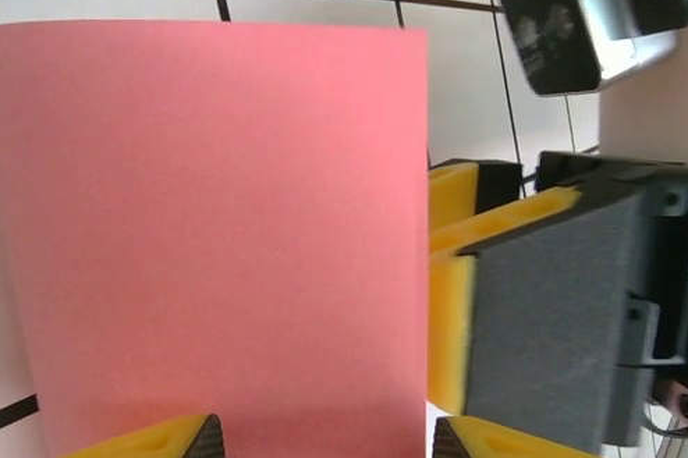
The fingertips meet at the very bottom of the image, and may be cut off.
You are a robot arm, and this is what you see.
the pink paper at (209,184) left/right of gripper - left
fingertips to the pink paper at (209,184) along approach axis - 0.5 in
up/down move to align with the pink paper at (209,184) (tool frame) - up: 1.6 in
